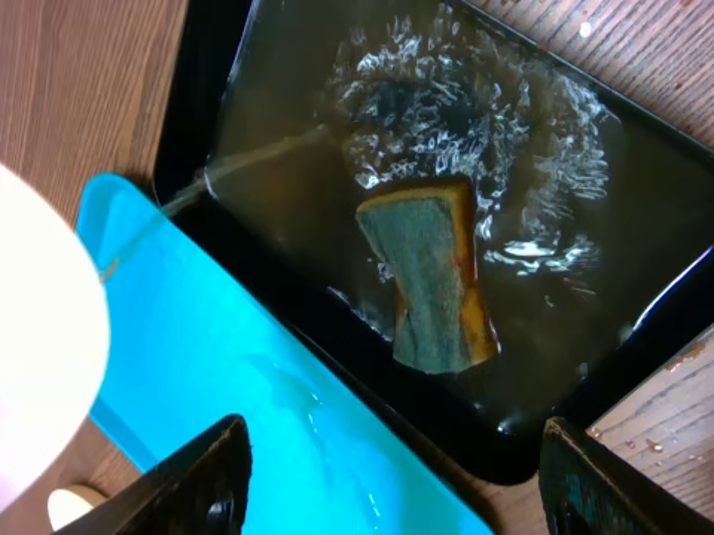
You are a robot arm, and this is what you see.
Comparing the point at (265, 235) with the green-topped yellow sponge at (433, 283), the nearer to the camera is the green-topped yellow sponge at (433, 283).
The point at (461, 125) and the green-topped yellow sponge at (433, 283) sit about 0.08 m from each other.
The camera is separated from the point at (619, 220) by 0.20 m.
